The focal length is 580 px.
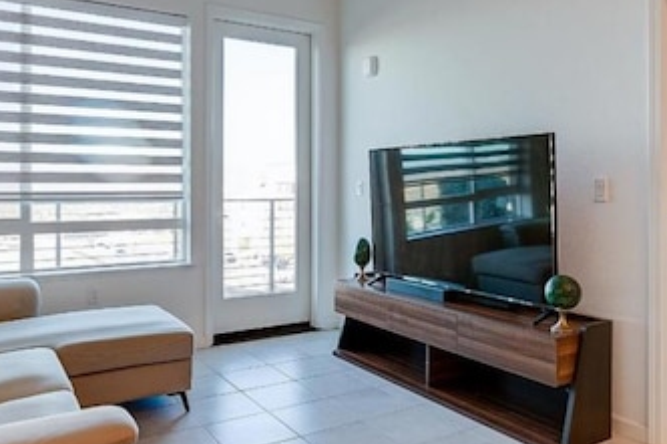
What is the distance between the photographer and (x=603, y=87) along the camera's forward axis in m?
2.67

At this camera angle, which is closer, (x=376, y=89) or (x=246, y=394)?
(x=246, y=394)

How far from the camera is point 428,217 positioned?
3.27m

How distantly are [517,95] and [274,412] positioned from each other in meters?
2.07

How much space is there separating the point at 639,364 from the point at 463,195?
1.10m

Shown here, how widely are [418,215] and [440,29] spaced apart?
3.95ft

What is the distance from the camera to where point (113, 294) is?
3775 millimetres

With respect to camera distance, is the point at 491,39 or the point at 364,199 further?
the point at 364,199

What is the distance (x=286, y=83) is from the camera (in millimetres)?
4394

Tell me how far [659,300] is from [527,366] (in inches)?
24.6

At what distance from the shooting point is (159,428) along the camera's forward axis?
8.84 ft

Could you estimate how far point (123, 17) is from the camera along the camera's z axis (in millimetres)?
3725

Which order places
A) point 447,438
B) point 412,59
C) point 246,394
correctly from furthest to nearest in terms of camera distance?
point 412,59
point 246,394
point 447,438

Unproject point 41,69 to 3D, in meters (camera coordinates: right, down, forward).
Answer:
(-1.79, -0.94, 3.51)

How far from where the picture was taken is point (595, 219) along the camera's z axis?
2.75 metres

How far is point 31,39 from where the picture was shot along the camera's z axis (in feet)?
11.4

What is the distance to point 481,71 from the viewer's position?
3.31 metres

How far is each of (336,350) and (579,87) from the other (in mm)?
2209

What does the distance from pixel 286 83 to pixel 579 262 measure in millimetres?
2535

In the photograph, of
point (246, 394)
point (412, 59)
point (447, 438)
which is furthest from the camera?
point (412, 59)

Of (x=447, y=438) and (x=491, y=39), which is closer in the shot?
(x=447, y=438)

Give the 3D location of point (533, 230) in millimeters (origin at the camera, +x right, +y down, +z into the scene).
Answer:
(915, 33, 2671)

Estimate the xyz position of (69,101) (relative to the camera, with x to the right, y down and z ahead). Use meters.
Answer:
(-1.66, -0.76, 3.61)
